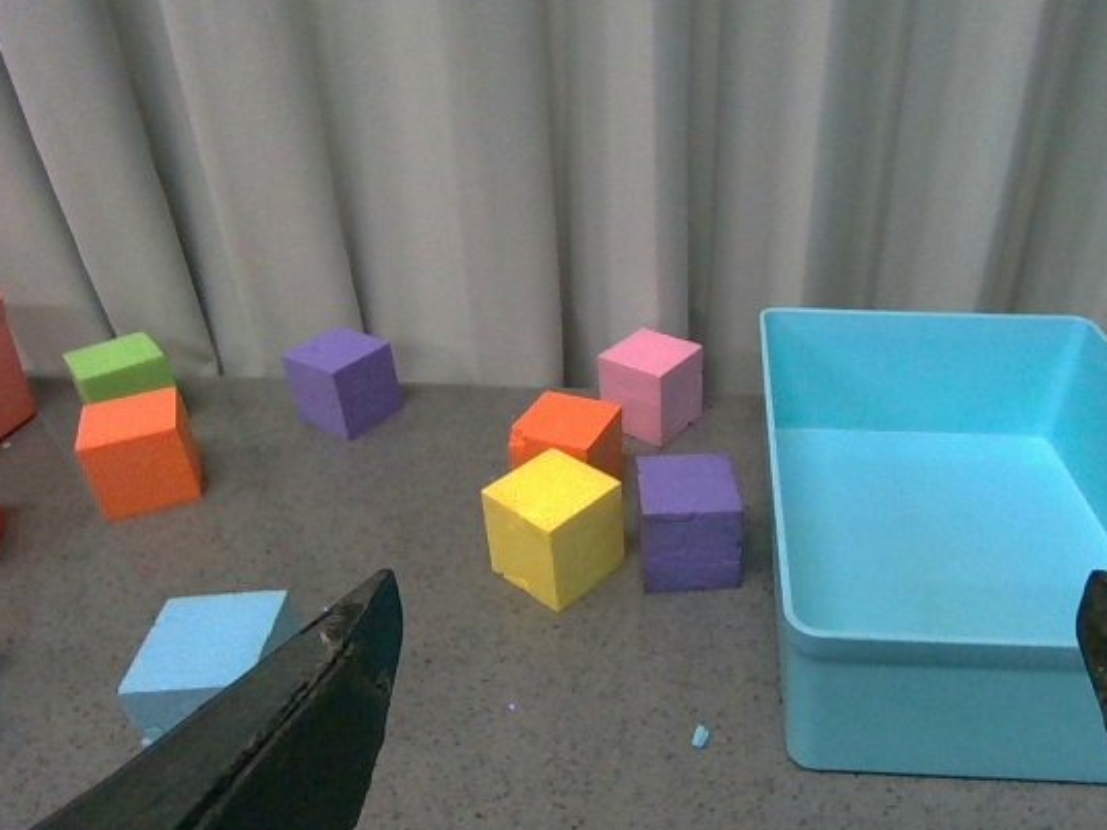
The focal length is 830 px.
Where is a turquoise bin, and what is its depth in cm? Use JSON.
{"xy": [969, 461], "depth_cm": 61.0}
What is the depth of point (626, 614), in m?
0.48
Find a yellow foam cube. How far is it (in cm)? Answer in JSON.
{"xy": [556, 511], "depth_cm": 45.8}
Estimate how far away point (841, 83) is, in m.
0.60
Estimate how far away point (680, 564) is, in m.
0.48
